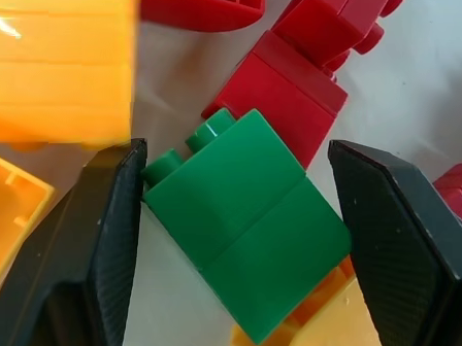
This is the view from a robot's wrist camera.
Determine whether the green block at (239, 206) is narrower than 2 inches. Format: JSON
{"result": true}
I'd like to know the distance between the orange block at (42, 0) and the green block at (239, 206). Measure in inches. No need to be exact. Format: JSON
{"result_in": 2}
